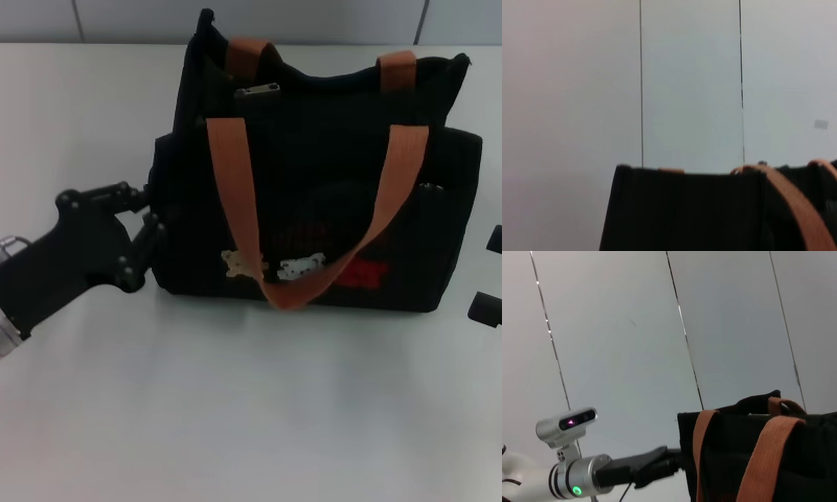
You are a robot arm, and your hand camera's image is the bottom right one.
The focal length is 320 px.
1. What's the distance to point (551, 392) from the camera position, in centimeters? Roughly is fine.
approximately 85 cm
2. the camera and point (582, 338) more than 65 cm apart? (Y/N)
Y
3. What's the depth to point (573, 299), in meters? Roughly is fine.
approximately 0.88 m
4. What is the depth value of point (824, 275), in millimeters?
approximately 593 mm
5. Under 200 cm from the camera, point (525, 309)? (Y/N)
Y
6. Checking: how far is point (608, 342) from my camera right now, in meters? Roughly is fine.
approximately 0.91 m
